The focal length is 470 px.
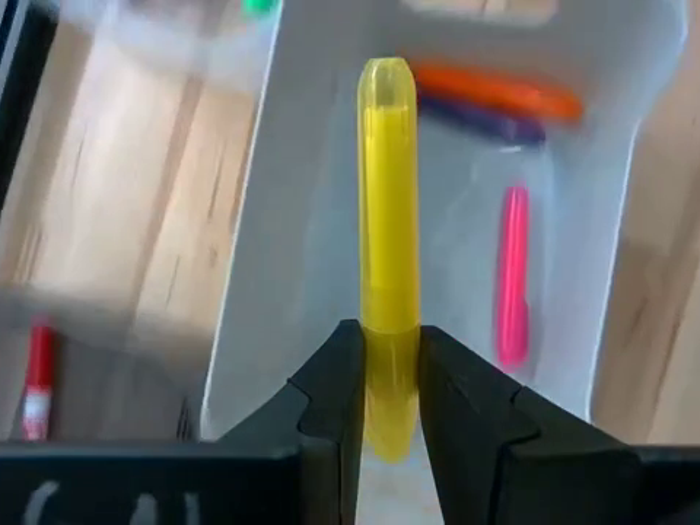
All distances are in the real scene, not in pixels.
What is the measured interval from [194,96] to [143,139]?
0.121 ft

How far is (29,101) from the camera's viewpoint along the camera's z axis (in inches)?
10.48

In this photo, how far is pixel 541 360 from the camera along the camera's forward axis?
0.225 meters

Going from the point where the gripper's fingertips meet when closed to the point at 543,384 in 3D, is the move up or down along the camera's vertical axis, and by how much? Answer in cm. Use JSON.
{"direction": "down", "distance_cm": 3.8}

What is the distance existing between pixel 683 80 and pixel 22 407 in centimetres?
38.4

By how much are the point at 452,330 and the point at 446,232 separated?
0.158ft

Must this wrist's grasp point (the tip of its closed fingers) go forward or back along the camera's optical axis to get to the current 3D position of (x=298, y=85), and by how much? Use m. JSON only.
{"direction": "forward", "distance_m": 0.073}

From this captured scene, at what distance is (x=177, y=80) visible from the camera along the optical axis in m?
0.262

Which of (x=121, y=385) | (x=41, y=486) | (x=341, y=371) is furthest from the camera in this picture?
(x=121, y=385)

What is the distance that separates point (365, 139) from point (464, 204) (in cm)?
15.8

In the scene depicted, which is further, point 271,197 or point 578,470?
point 271,197

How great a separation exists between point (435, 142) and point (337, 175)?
0.169 ft

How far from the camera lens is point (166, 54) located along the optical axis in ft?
0.864

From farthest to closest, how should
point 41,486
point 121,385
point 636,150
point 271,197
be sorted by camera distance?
point 121,385
point 636,150
point 271,197
point 41,486

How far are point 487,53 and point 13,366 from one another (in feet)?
0.971

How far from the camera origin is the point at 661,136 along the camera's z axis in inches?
8.81

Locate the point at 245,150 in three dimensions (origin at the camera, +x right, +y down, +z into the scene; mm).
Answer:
(-56, -60, 254)

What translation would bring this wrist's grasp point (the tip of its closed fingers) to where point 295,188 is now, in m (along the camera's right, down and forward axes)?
(-0.035, -0.052, 0.097)

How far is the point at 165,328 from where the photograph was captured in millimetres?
254

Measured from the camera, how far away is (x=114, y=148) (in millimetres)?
264

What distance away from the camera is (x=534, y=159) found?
228 millimetres

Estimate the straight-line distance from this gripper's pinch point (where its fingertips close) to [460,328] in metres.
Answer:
0.129

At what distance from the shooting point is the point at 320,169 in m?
0.231

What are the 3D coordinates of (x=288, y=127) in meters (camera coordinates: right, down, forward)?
(-0.024, -0.052, 0.183)

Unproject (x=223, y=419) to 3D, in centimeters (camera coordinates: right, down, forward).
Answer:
(-4.5, 5.6, 16.9)

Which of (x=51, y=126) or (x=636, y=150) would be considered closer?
(x=636, y=150)

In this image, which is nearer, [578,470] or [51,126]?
[578,470]
